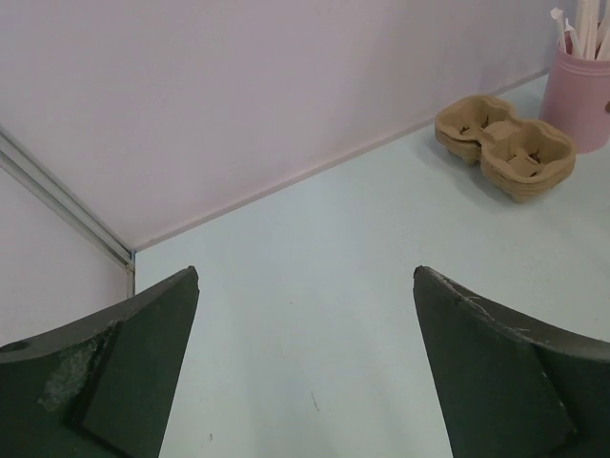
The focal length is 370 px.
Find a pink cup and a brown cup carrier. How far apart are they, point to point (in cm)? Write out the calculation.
Pink cup: at (577, 94), depth ≈ 52.2 cm
Brown cup carrier: at (526, 156), depth ≈ 55.7 cm
Gap across the image ≈ 9.6 cm
Depth gap = 55.7 − 52.2 = 3.5 cm
Distance = √(gap across the image² + depth gap²) = √(9.6² + 3.5²) = 10.2 cm
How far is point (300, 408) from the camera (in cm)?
46.1
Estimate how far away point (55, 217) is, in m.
0.596
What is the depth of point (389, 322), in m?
0.499
